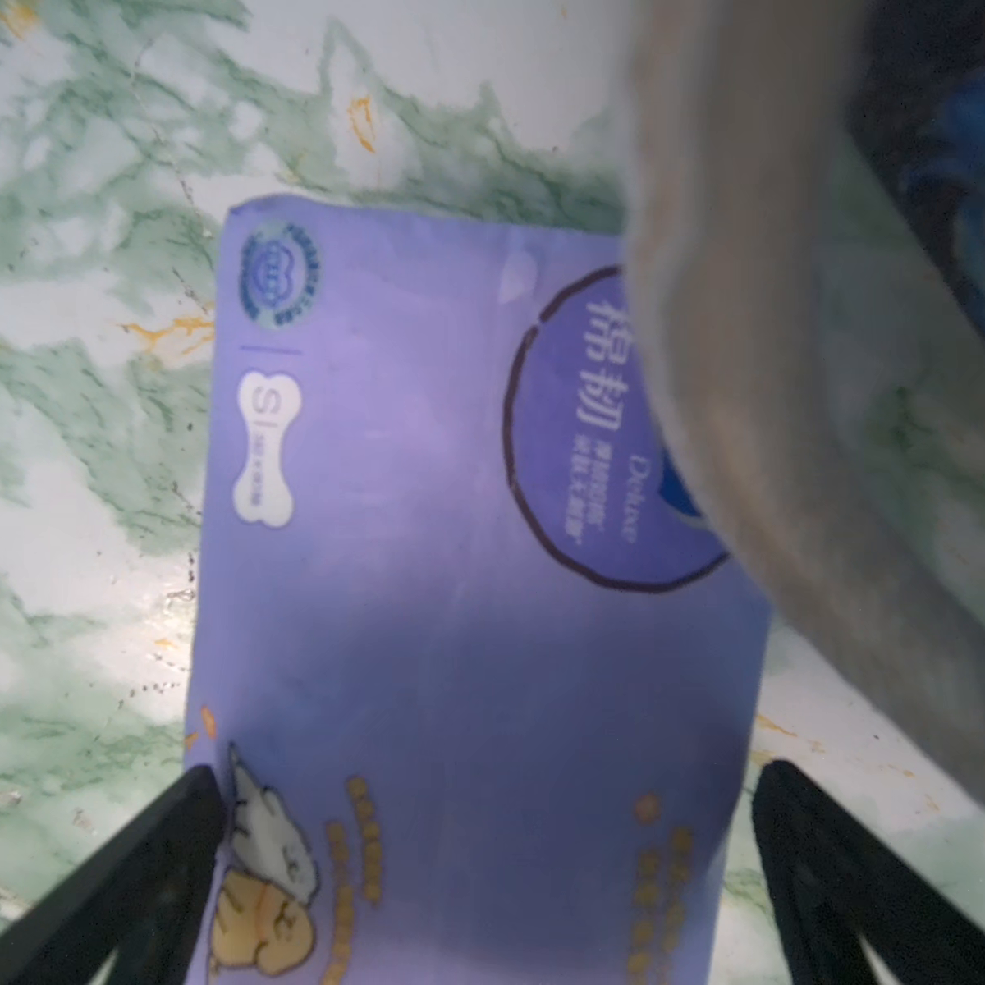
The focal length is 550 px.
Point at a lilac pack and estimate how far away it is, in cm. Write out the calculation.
Pixel: (484, 617)
Edge pixels: (200, 586), (766, 624)
Apparent span = sqrt((766 - 200)^2 + (624 - 586)^2) = 567 px
Real span: about 9.1 cm
Distance from the camera = focal length * real span / apparent span = 550 * 9.1 / 567 = 8.8 cm
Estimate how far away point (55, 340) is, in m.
0.137
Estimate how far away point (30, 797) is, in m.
0.146
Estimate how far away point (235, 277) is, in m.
0.082
